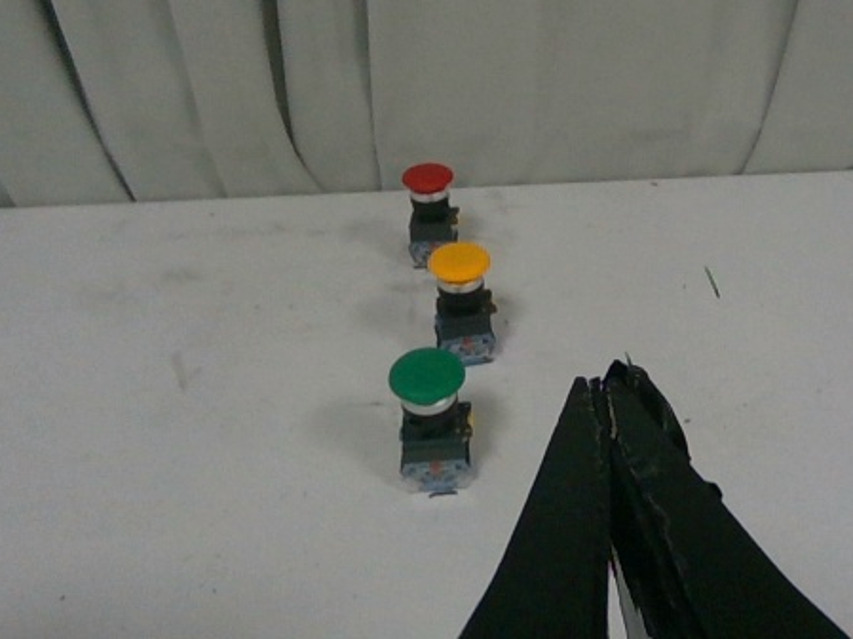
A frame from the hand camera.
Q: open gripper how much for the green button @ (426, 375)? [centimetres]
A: It's about 3.6 centimeters across.
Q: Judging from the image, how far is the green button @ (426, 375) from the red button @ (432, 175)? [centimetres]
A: 21.7 centimeters
